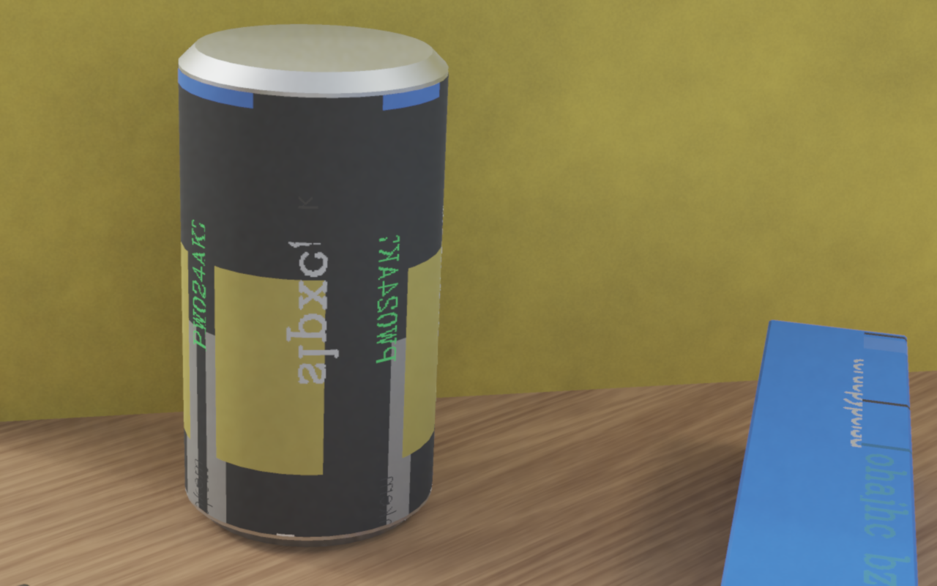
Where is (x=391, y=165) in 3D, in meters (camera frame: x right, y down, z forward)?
(-0.018, -0.030, 0.388)

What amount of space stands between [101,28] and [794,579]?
0.24 meters

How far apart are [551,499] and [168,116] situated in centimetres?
15.1

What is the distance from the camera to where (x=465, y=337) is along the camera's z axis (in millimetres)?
506

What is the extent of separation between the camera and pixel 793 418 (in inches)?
15.99

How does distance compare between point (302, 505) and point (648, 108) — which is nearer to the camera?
point (302, 505)

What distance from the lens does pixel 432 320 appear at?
0.42 meters

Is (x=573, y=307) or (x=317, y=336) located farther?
(x=573, y=307)

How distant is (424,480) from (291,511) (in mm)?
39

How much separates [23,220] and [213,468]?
0.10 meters

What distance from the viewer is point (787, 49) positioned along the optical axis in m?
0.50

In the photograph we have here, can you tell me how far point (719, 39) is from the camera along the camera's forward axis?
19.40 inches

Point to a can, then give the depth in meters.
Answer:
[310, 277], 0.390 meters

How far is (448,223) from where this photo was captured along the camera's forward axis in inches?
19.39

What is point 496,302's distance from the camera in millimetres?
505

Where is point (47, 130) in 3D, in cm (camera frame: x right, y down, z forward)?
(-11.6, -4.5, 45.6)

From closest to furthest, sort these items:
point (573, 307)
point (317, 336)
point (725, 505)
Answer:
point (317, 336), point (725, 505), point (573, 307)

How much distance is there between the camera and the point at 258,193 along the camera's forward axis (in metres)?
0.38
